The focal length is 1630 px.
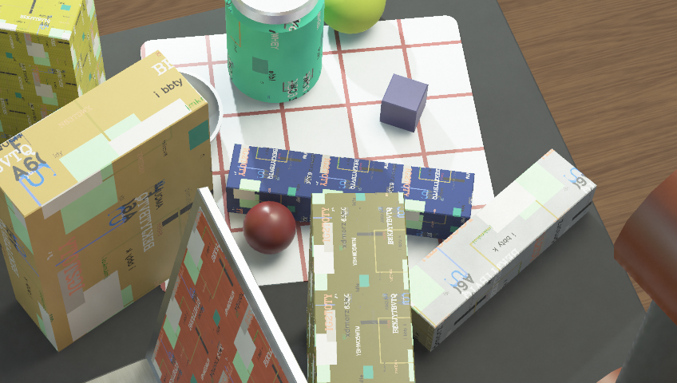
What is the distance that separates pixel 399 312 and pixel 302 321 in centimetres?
23.1

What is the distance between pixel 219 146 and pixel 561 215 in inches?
11.58

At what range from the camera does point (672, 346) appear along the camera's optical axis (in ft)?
2.776

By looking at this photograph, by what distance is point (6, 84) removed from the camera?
127.5 cm

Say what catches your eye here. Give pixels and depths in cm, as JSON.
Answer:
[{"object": "cube", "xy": [403, 103], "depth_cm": 136.4}]

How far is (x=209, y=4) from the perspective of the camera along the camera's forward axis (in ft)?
7.952

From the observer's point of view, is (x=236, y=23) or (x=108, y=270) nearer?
(x=108, y=270)

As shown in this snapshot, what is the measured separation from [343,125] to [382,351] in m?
0.371

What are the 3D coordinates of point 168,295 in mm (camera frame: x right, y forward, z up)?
(-124, 1184, -76)

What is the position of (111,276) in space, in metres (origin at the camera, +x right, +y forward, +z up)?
(-0.173, 1.235, -0.065)

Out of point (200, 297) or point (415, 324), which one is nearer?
point (200, 297)

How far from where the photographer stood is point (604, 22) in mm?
2430

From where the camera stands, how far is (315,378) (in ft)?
3.427

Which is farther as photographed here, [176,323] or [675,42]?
[675,42]

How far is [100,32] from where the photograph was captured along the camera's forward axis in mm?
2390

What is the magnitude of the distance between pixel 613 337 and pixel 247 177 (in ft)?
1.045

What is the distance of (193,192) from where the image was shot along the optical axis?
4.029 ft

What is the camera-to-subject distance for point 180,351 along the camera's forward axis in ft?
3.884
